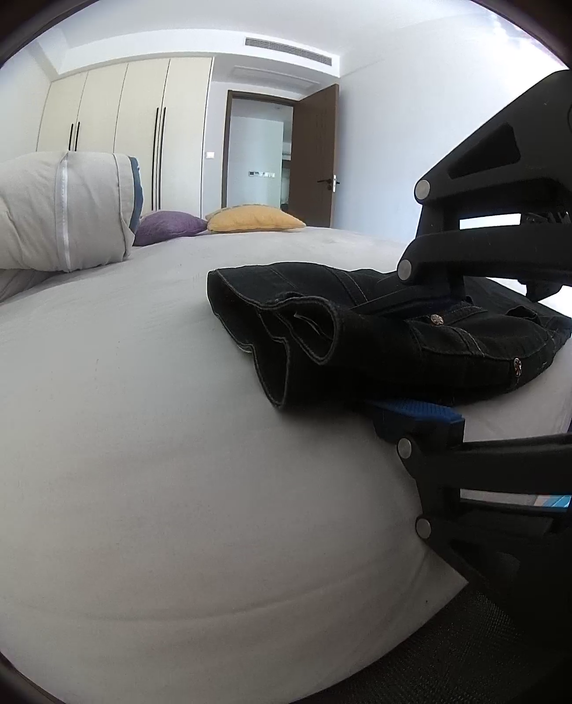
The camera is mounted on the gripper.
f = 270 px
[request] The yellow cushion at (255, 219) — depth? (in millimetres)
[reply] ~1057 millimetres.
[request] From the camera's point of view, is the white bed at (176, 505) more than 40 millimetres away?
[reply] Yes.
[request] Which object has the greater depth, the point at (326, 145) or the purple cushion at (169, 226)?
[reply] The point at (326, 145).
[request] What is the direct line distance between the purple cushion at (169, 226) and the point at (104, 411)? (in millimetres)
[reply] ~959 millimetres.
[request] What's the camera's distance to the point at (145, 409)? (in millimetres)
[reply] ~106 millimetres.
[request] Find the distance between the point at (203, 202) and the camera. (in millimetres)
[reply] ~2468 millimetres.
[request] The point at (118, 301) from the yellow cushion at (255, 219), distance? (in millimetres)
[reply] ~980 millimetres.
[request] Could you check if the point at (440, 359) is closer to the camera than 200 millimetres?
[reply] Yes.
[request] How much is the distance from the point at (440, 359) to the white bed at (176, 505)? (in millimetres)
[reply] ~101 millimetres.
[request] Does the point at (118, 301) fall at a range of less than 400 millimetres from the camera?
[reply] Yes.
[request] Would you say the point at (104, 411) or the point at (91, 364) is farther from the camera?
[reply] The point at (91, 364).
